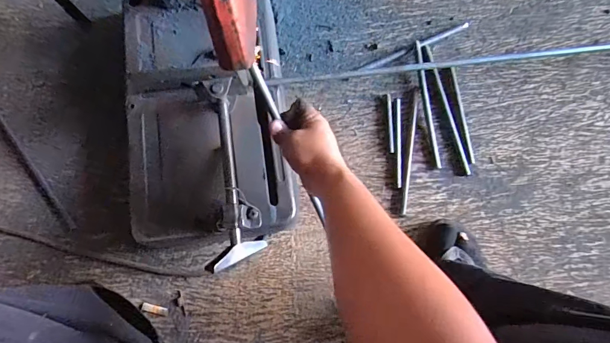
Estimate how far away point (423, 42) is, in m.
0.713
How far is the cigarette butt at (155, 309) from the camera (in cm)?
61.3
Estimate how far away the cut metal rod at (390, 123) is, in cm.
68.4
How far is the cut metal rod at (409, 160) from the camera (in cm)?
67.4
